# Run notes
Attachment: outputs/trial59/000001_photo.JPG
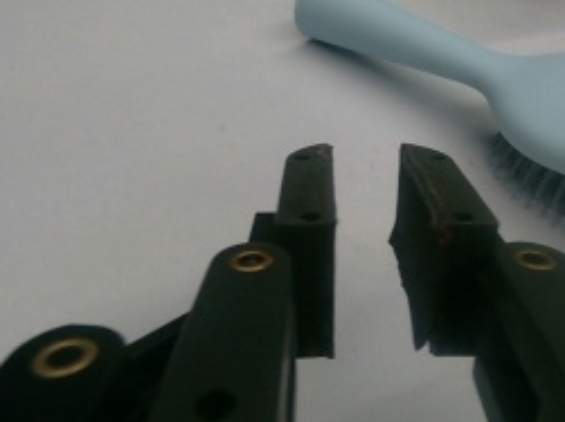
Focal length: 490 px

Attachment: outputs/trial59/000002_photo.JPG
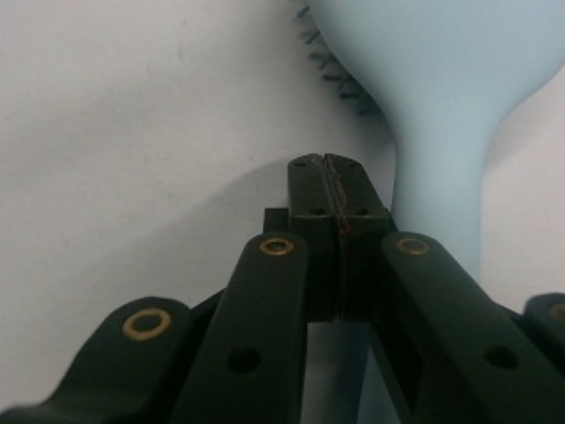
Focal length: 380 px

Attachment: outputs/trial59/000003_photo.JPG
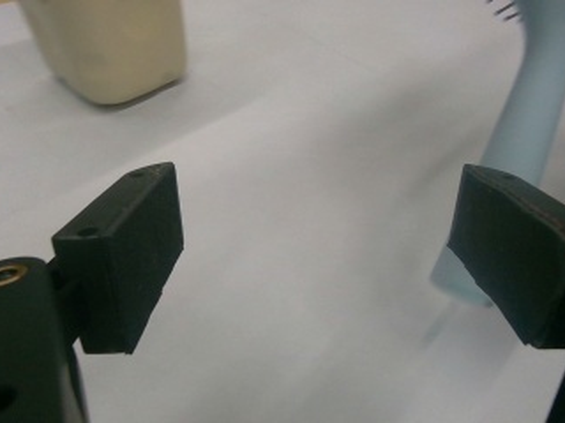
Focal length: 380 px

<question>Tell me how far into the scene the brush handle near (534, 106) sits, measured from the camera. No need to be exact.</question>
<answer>142 mm</answer>
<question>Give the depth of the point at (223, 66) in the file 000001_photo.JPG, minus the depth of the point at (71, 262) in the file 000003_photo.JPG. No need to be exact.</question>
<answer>167 mm</answer>
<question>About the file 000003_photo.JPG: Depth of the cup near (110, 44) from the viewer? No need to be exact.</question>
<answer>235 mm</answer>
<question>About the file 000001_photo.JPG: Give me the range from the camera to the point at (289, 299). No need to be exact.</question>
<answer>70 mm</answer>
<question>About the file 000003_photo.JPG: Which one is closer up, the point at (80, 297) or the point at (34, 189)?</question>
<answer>The point at (80, 297)</answer>
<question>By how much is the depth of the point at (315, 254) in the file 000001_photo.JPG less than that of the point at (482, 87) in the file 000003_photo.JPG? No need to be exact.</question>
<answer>247 mm</answer>
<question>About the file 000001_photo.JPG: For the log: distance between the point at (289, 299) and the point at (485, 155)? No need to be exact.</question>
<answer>159 mm</answer>
